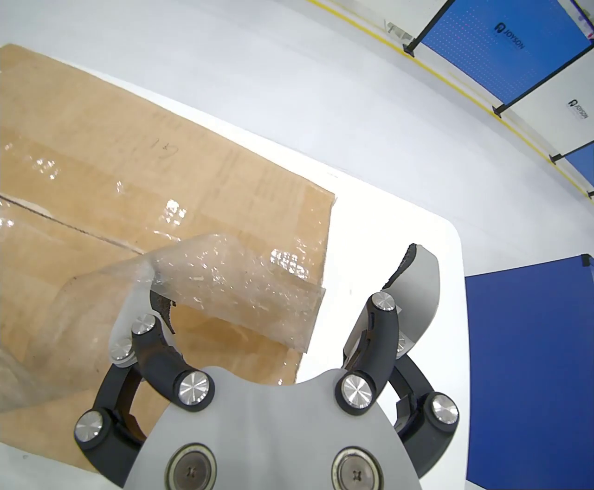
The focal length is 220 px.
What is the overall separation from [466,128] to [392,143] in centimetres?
117.6

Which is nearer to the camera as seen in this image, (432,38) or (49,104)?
(49,104)

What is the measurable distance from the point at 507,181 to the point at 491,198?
500mm

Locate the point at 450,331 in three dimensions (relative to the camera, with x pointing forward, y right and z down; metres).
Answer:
(0.447, 0.366, 0.190)

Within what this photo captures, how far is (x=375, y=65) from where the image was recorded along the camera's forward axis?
5.874ft

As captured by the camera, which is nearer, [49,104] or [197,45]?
[49,104]

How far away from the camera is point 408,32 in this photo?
1929 mm

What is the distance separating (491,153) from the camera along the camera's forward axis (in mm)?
2045

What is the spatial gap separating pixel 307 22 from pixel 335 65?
1.538 feet

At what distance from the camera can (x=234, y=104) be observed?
1.23 m

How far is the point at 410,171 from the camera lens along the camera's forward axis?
1548 millimetres

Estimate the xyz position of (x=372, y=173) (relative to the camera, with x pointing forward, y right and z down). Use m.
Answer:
(1.419, 0.605, -0.444)

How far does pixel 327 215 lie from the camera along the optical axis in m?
0.42

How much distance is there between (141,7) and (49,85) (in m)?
1.55

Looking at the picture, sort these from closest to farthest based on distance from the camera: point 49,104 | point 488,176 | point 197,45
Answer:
point 49,104
point 197,45
point 488,176

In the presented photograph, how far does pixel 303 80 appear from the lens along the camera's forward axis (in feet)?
4.77

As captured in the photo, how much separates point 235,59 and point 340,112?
0.74 meters

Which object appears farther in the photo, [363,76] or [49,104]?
[363,76]

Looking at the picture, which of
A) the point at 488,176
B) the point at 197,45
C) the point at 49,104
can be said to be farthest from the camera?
the point at 488,176

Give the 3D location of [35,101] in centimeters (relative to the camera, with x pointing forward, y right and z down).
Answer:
(31.8, -37.2, -21.9)

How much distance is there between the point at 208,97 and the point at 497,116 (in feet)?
10.89

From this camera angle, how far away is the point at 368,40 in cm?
188.2

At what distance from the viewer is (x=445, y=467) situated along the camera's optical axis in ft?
1.17
